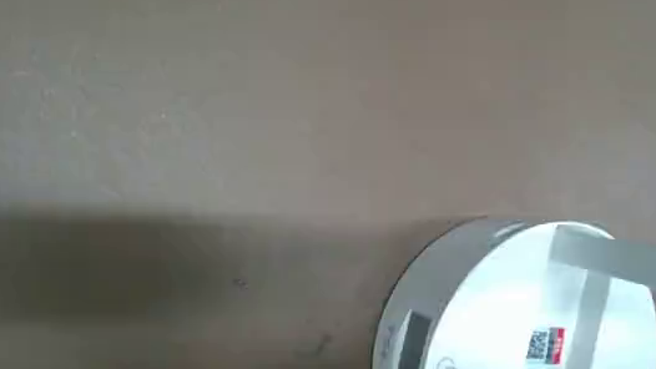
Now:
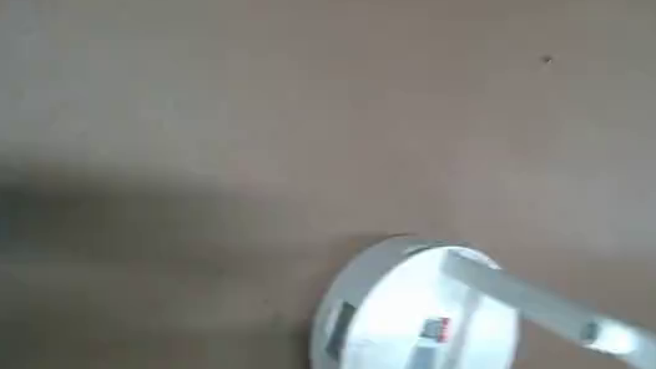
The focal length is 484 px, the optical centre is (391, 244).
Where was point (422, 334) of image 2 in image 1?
[528, 354]
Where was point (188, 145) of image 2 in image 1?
[179, 106]
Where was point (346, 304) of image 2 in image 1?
[416, 316]
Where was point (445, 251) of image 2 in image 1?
[554, 228]
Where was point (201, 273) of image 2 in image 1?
[212, 286]
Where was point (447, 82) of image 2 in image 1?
[524, 9]
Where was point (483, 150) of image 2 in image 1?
[580, 99]
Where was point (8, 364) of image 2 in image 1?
out of view
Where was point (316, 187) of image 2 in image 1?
[361, 158]
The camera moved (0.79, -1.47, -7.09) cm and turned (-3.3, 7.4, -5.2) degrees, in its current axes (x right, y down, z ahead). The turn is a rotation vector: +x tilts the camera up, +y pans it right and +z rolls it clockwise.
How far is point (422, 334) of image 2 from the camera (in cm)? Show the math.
Match in image 1: (528, 354)
Lens distortion: small
With the camera's turn undone = (528, 354) rotated by (3.3, -7.4, 5.2) degrees = (453, 331)
Disparity in x = 453 - 422 = 31 px
Pixels from centre = 453 - 391 = 62 px
Depth = (focal length * move right - pixels from centre * move ahead) / disparity = (484 * 0.79 - 62 * (-7.09)) / 31 = (382.36 - (-439.58)) / 31 = 821.94 / 31 = 26.5 cm
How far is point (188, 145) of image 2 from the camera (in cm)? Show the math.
Match in image 1: (179, 106)
Lens distortion: small
With the camera's turn undone = (179, 106) rotated by (3.3, -7.4, 5.2) degrees = (111, 41)
Disparity in y = 41 - 145 = -104 px
Pixels from centre = 41 - 244 = -203 px
Depth = (focal length * move down - pixels from centre * move ahead) / disparity = (484 * (-1.47) - (-203) * (-7.09)) / (-104) = (-711.48 - 1439.27) / (-104) = -2150.75 / (-104) = 20.7 cm
